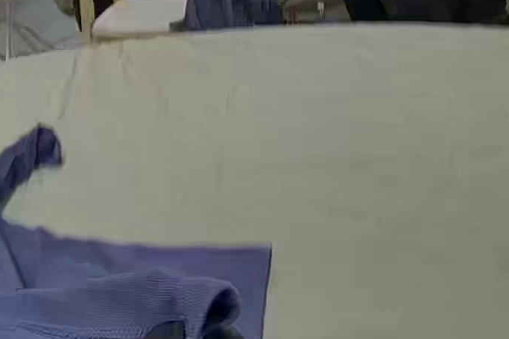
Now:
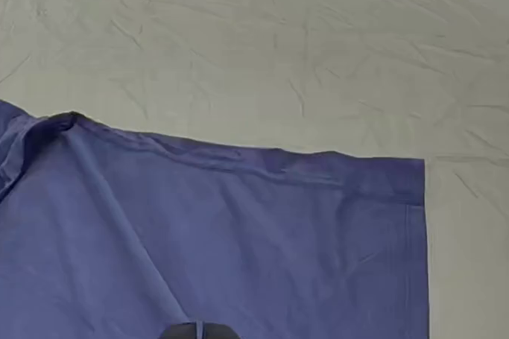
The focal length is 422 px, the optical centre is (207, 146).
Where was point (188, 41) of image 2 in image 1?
[92, 181]
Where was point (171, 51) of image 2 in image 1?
[74, 193]
